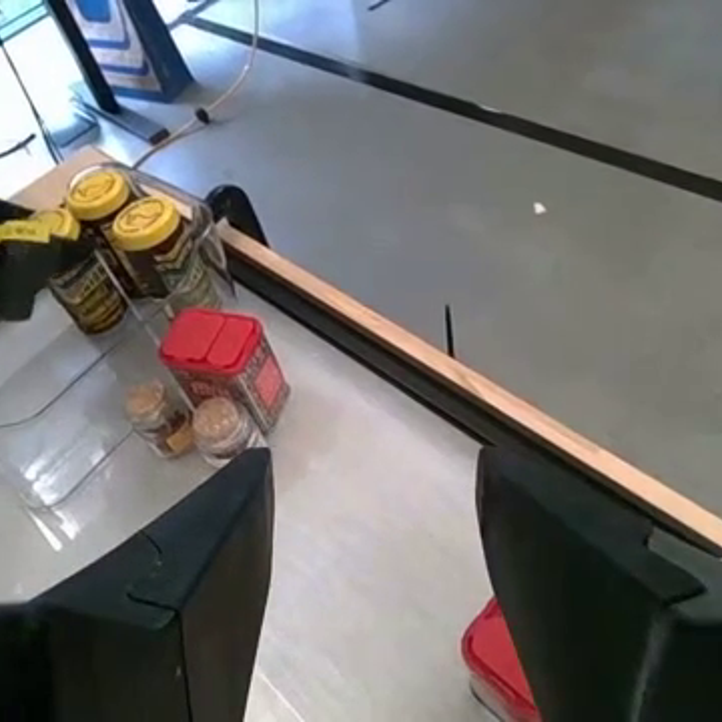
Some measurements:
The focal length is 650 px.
Distance from the claw tips to the small brown-lidded jar at pixel 159,414 is estimated at 363 mm.
Centering the tool tip on the red square-topped box at pixel 217,353 calls for a sideways translation of 79 mm left.
Looking down the gripper's axis, the fingertips are behind the red square-topped box at pixel 217,353 by 304 mm.
